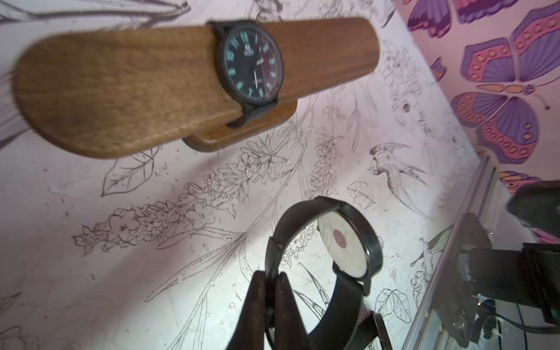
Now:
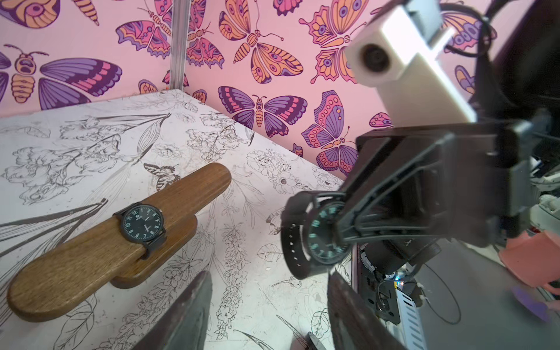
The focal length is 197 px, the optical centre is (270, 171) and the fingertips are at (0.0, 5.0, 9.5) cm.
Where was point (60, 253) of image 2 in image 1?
[110, 47]
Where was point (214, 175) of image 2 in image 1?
[360, 43]
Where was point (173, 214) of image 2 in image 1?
[293, 78]
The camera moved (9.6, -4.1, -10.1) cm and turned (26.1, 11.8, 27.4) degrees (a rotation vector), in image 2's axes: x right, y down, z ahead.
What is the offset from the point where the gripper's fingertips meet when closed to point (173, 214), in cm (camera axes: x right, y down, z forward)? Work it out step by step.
Same point in image 1: (293, 78)
Lens distortion: small
With the camera's turn undone = (293, 78) rotated by (-26.1, -11.8, -27.4) degrees = (231, 180)
Parallax in x = 231 - 173 = 58 px
Pixels from centre = 231 - 270 = -39 px
Depth = (focal length * move right - pixels from centre * move ahead) / parallax = (197 * 9.6 - (-39) * (-10.1)) / 58 = (1891.2 - 393.9) / 58 = 1497.3 / 58 = 25.8 cm
Right of the camera: about -12.8 cm
Down from the camera: about 5.3 cm
From the fingertips = (right, down, depth) - fingertips = (-12.8, 5.3, 25.8) - (0.0, 5.0, 9.5) = (-12.8, 0.3, 16.3) cm
Would the fingertips close on that exact spot? no
